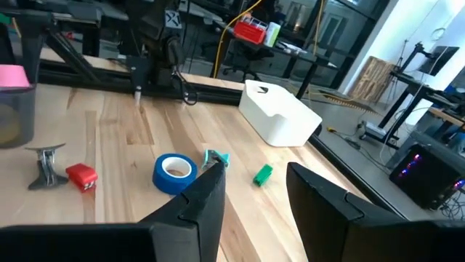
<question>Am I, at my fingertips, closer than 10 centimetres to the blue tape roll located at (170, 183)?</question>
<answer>no</answer>
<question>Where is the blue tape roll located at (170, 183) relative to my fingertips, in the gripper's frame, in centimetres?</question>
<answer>10.1 centimetres left, then 12.2 centimetres down, then 17.7 centimetres forward</answer>
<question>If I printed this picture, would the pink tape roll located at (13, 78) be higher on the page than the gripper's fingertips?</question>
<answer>yes</answer>
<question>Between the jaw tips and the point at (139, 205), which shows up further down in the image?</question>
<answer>the point at (139, 205)</answer>
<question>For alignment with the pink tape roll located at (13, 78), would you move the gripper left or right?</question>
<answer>left</answer>
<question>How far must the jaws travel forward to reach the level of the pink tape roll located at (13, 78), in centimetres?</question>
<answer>16.9 centimetres</answer>
